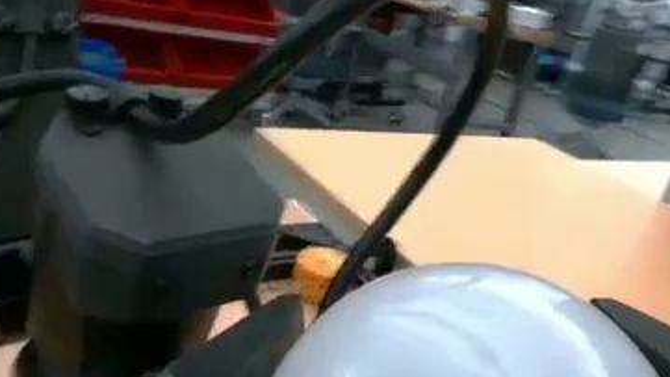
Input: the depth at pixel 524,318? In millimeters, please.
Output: Approximately 70 millimetres
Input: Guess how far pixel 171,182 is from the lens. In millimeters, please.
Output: Approximately 170 millimetres
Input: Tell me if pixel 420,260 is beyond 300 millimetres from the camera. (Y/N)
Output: Y
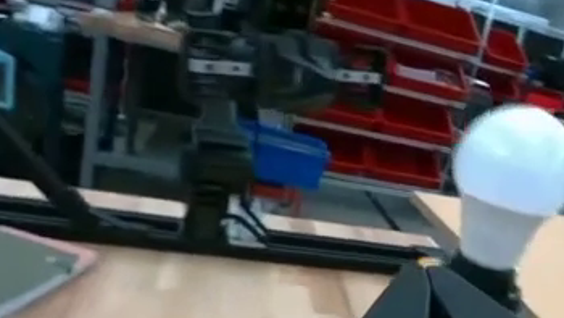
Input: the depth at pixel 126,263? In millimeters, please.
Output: Approximately 643 millimetres
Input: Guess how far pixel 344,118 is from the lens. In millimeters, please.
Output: Approximately 3334 millimetres
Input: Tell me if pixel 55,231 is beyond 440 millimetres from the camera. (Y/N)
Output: Y
